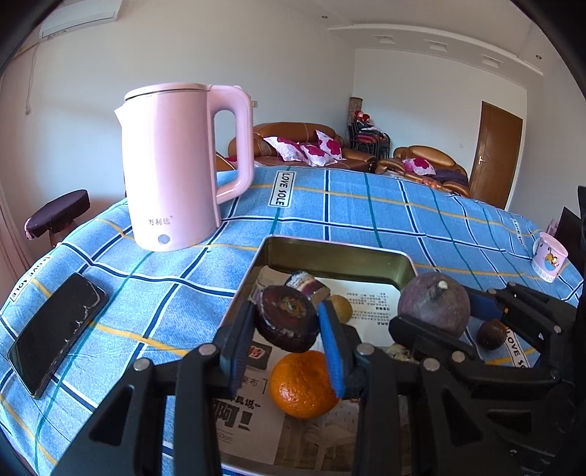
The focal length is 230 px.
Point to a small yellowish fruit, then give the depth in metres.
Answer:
(342,307), 0.183 metres

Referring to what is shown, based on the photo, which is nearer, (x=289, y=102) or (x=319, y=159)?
(x=319, y=159)

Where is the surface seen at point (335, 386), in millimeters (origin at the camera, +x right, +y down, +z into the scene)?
(18, 51, 72)

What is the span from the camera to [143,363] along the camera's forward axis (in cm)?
6.2

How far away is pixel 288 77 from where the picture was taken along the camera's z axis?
243.7 cm

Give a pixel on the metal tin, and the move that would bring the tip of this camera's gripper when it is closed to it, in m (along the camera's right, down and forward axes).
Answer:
(329, 252), offset (0.044, -0.033, 0.095)

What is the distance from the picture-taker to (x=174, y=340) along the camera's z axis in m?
0.157

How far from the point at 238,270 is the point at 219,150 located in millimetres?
2428

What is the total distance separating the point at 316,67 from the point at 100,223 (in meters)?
3.822

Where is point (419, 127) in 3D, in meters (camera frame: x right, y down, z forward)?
(2.412, -2.239, 3.104)

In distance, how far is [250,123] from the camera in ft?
0.856

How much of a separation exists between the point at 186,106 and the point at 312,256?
0.228 m

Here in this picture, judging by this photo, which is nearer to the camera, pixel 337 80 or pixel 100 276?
pixel 100 276

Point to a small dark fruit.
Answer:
(491, 333)

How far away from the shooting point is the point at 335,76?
3050 millimetres

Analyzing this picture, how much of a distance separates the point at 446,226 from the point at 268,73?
9.656ft

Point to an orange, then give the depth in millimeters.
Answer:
[301,384], 109 millimeters

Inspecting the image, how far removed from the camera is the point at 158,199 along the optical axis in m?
0.239

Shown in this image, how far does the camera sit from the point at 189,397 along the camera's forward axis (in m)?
0.052

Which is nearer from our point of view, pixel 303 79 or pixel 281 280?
pixel 281 280

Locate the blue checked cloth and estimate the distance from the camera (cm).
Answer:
[366, 204], 36.6 cm

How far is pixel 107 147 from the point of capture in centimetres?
133.3

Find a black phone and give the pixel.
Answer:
[55,333]
